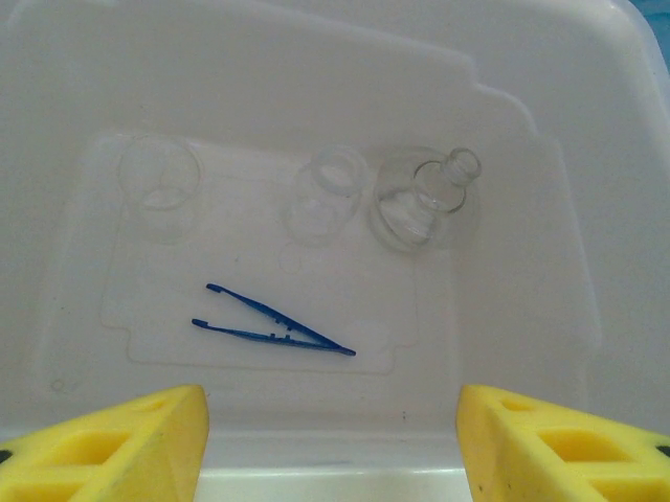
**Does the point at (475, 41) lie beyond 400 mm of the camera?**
no

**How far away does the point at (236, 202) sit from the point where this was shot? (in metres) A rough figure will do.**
0.30 m

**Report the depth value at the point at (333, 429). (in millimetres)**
263 mm

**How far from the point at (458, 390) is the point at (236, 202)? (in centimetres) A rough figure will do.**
21 cm

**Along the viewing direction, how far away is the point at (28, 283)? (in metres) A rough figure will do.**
0.25 m

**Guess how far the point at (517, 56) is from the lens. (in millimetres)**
230 mm

